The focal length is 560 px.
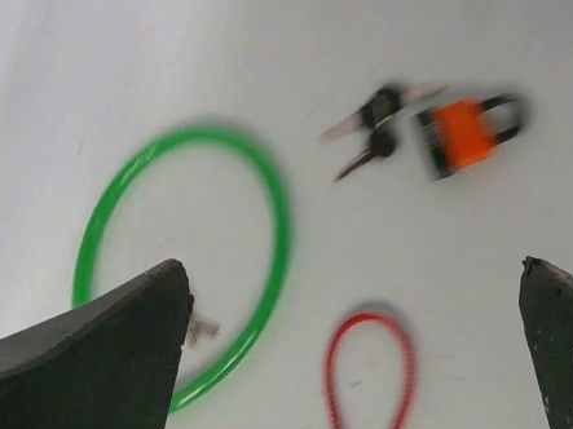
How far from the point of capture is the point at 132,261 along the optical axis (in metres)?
0.471

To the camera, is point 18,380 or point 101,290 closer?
point 18,380

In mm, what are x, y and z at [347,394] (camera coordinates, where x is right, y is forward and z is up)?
(41, 365, -119)

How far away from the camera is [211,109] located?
47.7cm

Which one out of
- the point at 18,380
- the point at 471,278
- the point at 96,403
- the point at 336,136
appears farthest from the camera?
the point at 336,136

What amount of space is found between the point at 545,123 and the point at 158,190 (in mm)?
307

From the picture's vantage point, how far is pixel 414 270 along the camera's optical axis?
1.200ft

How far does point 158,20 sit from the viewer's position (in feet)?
1.745

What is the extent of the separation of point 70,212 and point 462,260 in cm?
34.5

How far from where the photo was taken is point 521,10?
1.239 feet

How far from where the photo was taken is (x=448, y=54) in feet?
1.294

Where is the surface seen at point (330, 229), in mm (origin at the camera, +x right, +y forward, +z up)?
(33, 400, -11)

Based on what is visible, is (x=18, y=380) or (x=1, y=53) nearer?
(x=18, y=380)

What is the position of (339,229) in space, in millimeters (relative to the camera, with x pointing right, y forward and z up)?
(39, 397, -11)

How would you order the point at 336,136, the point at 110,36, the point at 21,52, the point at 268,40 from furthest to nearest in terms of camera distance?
the point at 21,52 > the point at 110,36 > the point at 268,40 > the point at 336,136

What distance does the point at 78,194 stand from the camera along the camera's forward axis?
51.7 centimetres

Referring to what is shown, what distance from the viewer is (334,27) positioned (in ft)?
1.459

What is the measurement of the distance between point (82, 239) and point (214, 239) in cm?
13.1

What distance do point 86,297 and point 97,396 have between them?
0.401 m

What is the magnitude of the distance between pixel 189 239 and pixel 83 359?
35.8 cm

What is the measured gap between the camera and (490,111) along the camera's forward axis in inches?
14.39

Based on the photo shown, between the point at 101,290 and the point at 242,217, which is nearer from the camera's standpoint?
the point at 242,217

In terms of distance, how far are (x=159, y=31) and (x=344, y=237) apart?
277mm
